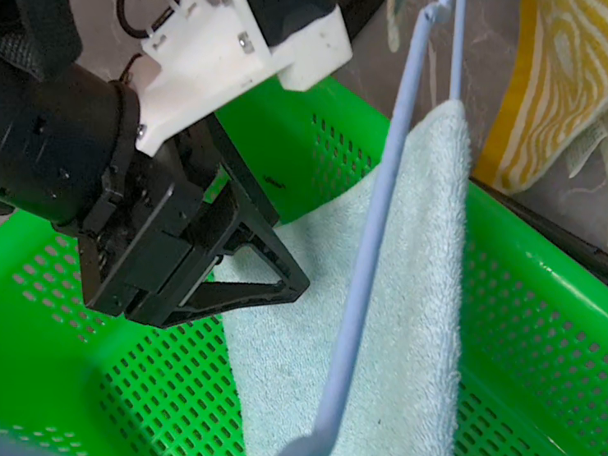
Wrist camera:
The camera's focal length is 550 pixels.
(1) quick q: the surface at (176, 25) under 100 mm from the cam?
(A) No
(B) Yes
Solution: A
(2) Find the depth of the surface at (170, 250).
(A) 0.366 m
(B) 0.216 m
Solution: B
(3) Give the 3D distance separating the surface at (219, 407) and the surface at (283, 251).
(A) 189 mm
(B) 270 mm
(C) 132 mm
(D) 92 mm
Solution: C
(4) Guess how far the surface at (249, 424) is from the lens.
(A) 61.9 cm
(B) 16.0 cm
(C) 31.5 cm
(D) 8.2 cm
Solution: C
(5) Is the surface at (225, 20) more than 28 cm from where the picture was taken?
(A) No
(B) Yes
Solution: A
